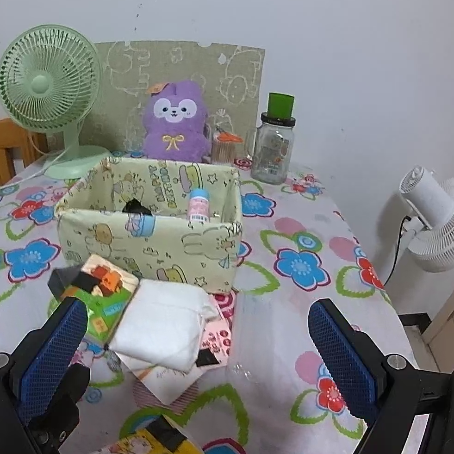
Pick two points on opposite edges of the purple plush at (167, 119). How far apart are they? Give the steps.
Real span ≈ 13.8 cm
Opposite edges: (142, 119), (206, 121)
Span in the image = √((206 − 142)² + (121 − 119)²) = 64 px
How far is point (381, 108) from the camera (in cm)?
59.6
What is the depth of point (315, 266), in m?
0.371
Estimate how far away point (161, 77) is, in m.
0.612
